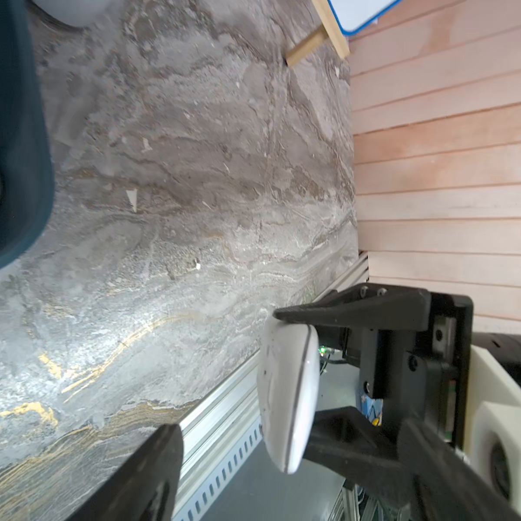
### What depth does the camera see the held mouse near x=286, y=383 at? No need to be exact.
13cm

